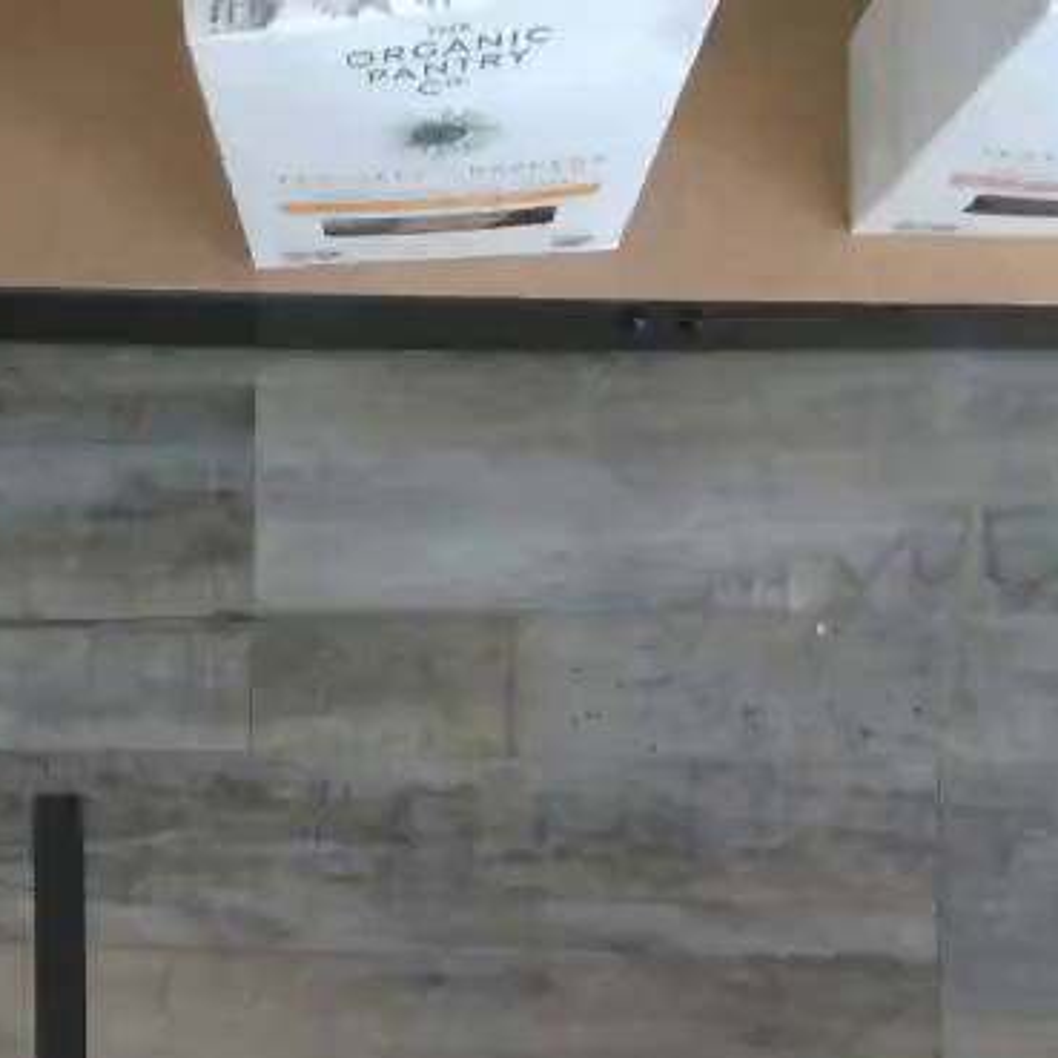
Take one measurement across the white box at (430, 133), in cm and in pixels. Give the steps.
Actual span ≈ 12.0 cm
Opposite edges: (216, 133), (663, 133)
Apparent span = 663 - 216 = 447 px
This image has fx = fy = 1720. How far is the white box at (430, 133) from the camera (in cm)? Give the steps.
Depth = focal length · actual span / apparent span = 1720 · 12.0 / 447 = 46.2 cm
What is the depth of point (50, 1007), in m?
0.638
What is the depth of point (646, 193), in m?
0.567
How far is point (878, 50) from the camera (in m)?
0.525
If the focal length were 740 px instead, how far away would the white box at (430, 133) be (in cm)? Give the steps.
Depth = focal length · actual span / apparent span = 740 · 12.0 / 447 = 19.9 cm
